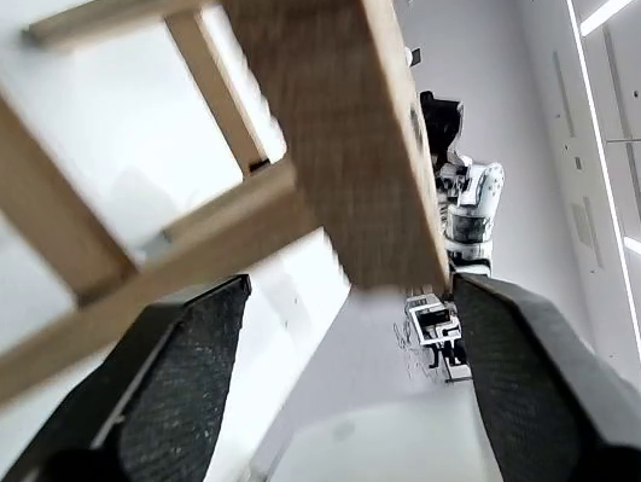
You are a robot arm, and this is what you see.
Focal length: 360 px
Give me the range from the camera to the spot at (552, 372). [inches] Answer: Approximately 2.1 in
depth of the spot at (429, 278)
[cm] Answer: Approximately 9.1 cm
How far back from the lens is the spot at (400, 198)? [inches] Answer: Approximately 3.2 in
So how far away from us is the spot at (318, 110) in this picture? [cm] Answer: Approximately 7.4 cm
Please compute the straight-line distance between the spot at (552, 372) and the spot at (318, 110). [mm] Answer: Approximately 62 mm
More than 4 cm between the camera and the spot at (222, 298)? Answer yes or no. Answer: Yes
